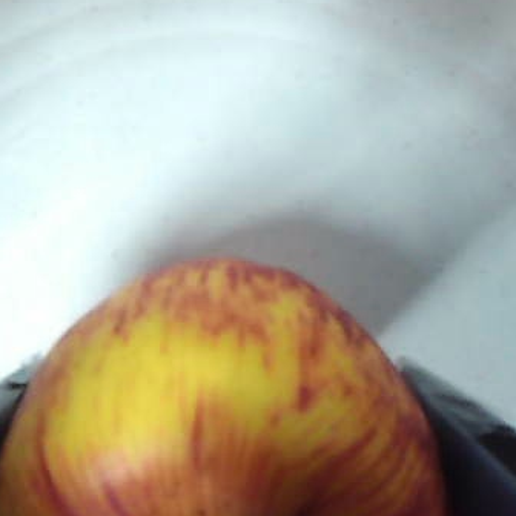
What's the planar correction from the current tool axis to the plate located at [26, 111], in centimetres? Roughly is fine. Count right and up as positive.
(-4, 5)
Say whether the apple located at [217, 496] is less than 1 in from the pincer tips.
no
